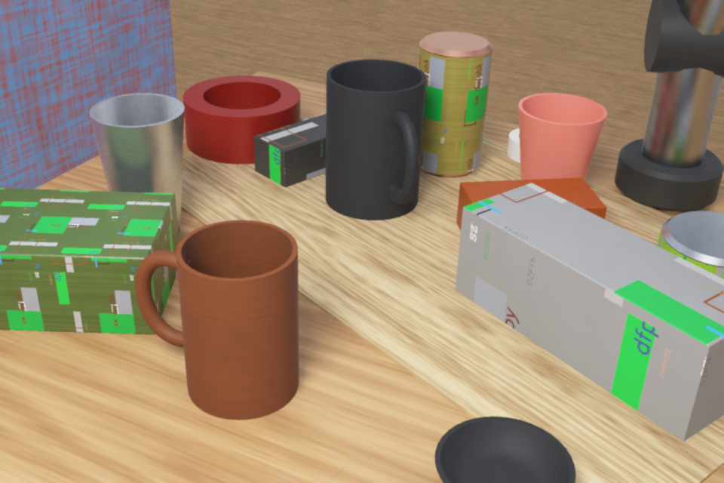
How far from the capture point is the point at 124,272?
0.590m

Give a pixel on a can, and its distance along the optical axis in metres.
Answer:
(454, 102), 0.798 metres

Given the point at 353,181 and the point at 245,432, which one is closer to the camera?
the point at 245,432

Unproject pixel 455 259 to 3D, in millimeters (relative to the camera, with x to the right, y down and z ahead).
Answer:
(74, 15, 709)

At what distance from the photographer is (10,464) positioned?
50.5 cm

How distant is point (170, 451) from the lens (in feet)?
1.698

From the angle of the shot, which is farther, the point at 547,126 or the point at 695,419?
the point at 547,126

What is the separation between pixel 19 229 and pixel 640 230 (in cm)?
49.4

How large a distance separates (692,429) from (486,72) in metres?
0.384

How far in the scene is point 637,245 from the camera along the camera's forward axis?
593mm

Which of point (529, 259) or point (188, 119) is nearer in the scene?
point (529, 259)

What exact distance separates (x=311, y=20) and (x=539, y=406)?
3767 mm

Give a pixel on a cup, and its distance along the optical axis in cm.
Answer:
(141, 146), 66.7 cm

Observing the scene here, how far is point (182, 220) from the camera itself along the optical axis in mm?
758

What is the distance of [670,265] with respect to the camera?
0.572 meters

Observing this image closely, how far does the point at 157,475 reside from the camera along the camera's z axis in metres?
0.501

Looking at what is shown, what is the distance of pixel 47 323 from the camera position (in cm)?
61.1

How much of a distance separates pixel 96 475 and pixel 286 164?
1.213 feet

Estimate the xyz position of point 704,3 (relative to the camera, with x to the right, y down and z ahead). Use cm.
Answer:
(26.9, -18.7, 70.2)
